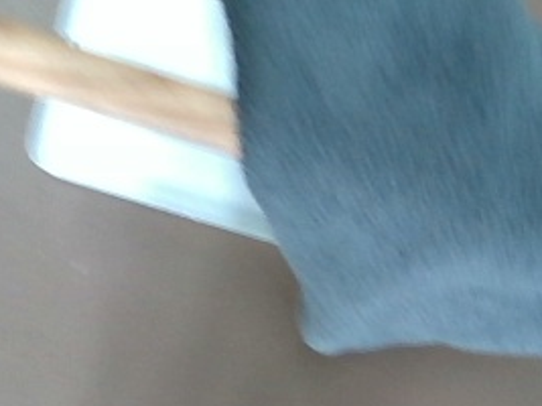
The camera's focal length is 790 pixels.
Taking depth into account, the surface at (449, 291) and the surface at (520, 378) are 16.0 centimetres apart.
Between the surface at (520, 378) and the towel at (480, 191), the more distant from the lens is the surface at (520, 378).
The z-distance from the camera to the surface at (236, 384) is 33.1 centimetres.
